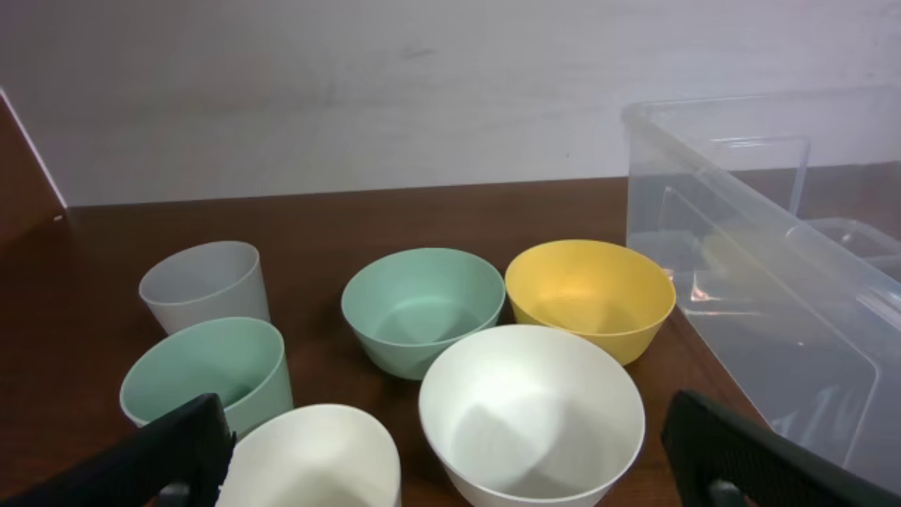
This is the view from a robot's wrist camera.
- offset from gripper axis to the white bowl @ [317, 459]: Left by 7.0 cm, down by 12.9 cm.
